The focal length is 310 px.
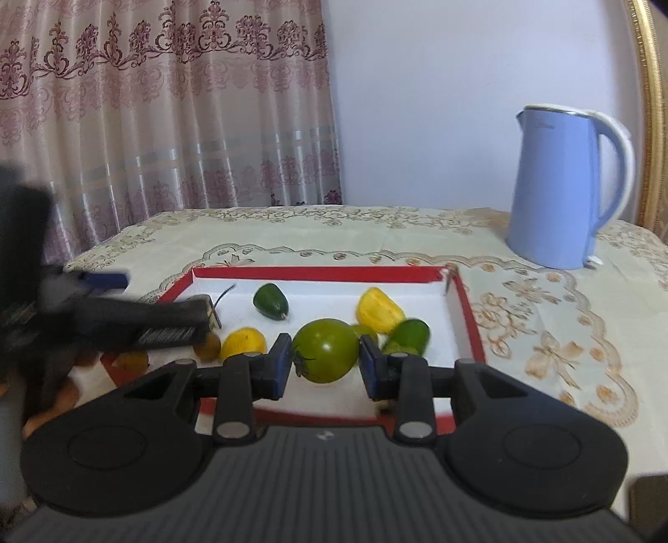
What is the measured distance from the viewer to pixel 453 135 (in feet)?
3.454

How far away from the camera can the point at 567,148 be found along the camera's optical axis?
0.298 metres

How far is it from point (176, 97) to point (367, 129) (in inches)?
30.85

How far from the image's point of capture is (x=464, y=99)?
0.966 metres

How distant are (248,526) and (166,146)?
42.34 inches

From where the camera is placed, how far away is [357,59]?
1.110 metres

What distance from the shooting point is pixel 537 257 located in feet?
1.228

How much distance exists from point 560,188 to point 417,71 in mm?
947

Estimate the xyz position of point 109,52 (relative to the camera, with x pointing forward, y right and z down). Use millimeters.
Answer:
(625, -673, -665)

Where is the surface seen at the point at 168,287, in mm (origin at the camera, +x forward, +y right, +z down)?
(409, -225, 32)

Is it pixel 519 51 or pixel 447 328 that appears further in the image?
pixel 519 51

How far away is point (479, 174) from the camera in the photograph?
3.477ft

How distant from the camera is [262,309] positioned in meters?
0.314

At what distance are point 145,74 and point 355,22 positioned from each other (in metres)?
0.869

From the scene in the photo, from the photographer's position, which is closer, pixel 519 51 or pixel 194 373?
pixel 194 373

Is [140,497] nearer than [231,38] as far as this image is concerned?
Yes

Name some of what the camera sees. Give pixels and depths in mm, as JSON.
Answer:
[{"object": "red tray", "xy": [470, 318], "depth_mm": 243}, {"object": "green tomato", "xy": [326, 350], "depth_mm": 126}]

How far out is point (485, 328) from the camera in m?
0.273
